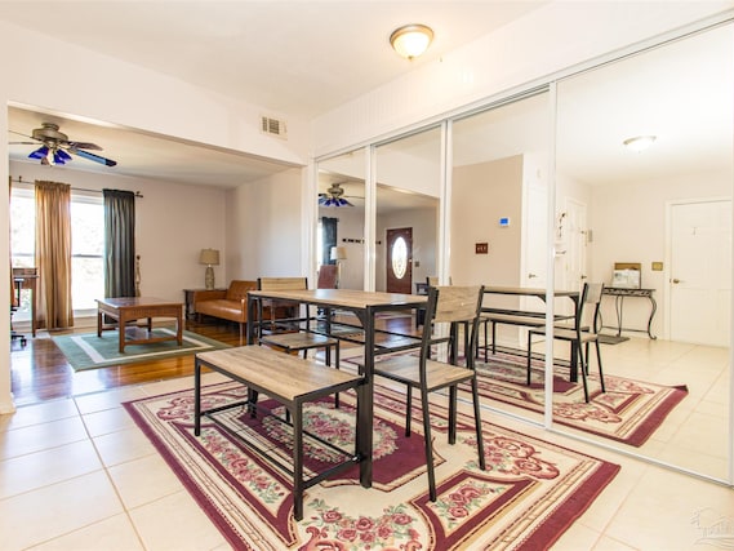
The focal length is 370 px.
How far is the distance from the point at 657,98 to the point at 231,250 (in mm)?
6710

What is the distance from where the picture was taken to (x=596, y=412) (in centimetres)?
271

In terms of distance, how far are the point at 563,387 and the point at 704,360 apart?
3.08ft

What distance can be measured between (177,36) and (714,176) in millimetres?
3689

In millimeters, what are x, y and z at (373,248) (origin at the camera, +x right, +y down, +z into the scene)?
(61, -291, 4004)

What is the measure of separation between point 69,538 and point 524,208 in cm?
357

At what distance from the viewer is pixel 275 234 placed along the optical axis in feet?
19.6

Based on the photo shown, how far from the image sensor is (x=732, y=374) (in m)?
1.87

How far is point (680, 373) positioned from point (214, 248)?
7.28m

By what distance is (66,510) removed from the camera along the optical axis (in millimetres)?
1483

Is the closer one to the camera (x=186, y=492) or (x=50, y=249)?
(x=186, y=492)

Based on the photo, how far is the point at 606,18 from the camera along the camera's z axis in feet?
7.16

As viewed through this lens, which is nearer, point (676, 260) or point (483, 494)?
point (483, 494)

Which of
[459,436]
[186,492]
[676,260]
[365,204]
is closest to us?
[186,492]

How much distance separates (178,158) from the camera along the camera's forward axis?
5.29 m

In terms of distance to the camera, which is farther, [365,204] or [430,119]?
[365,204]

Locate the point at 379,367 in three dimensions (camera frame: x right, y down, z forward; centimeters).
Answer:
(6, 47, 194)

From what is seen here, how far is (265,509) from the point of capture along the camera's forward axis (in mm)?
1533

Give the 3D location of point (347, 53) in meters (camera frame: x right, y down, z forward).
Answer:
(-0.16, -1.78, 2.99)

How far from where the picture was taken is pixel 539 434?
2.38 meters

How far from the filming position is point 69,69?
8.98 ft

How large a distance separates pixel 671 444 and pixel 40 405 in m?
4.11

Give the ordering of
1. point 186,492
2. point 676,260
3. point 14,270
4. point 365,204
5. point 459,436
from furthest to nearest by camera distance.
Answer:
1. point 14,270
2. point 365,204
3. point 676,260
4. point 459,436
5. point 186,492
